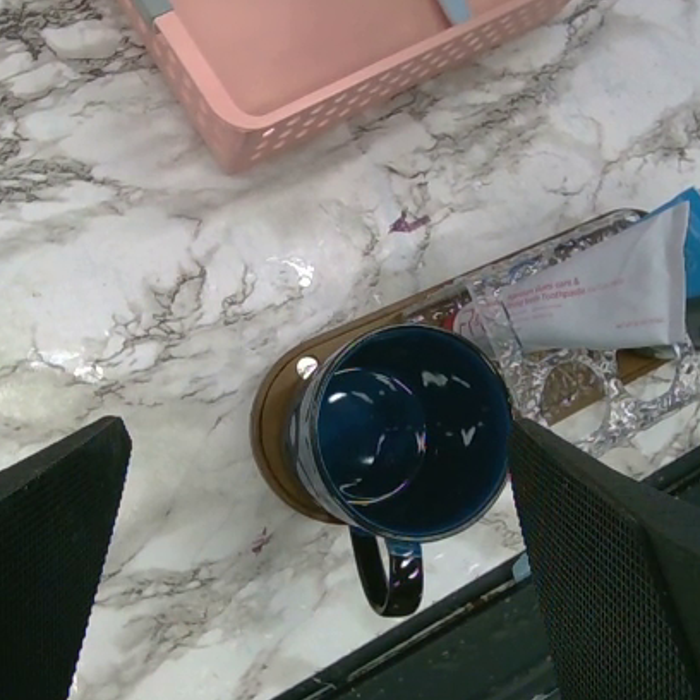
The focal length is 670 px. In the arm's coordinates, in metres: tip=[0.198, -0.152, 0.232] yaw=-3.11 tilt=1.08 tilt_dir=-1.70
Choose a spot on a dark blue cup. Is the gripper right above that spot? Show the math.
Dark blue cup: at (400, 421)
Where the gripper would land: (214, 455)
Error right in the picture ≈ 0.090 m
Error up in the picture ≈ 0.016 m
Picture right, in the arm's axes = (cos(yaw), sin(yaw)) = (cos(-3.11), sin(-3.11)) = (-1.000, -0.032)
Picture up, in the arm's axes = (-sin(yaw), cos(yaw)) = (0.032, -1.000)
Move = error right × picture right + error up × picture up = 0.090 × (-1.000, -0.032) + 0.016 × (0.032, -1.000) = (-0.089, -0.019) m
New position = tip + move = (0.198, -0.152) + (-0.089, -0.019) = (0.109, -0.171) m
Distance to move = √((-0.089)² + (-0.019)²) = 0.091 m
Lined up (within 0.02 m)? 0.091 ≥ 0.02, so no
